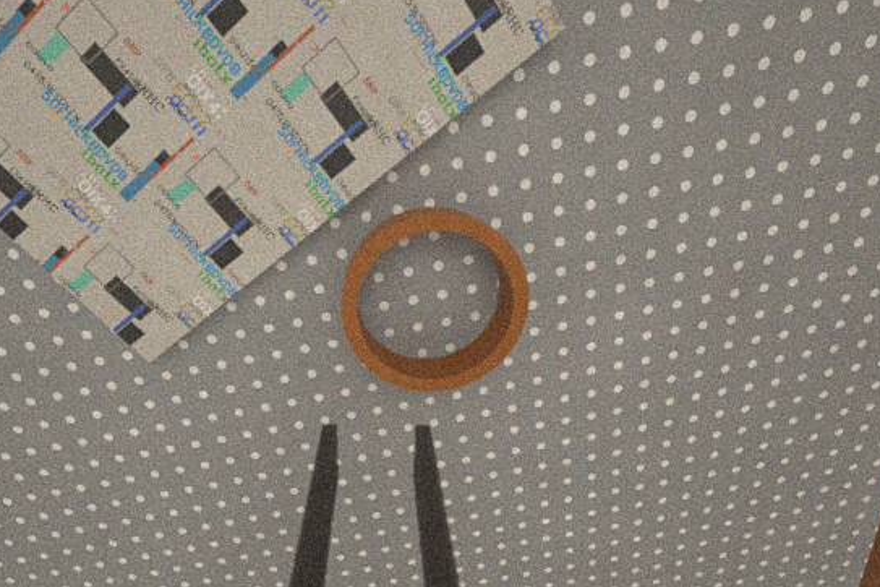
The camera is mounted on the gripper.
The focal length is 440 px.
Centering the tool tip on the book calls for a sideways translation of 81 mm left.
For the TCP to aim directly at the point at (62, 59), the required in-plane correction is 128 mm left and 99 mm up.
Along where the gripper points, the separation between its tips and the book is 125 mm.
The horizontal offset in the image from the tool tip to the point at (177, 310) is 101 mm left.
The roll of tape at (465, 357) sits 142 mm from the gripper's fingertips.
The forward offset of the point at (177, 310) from the gripper's fingertips along the approach axis is 124 mm.
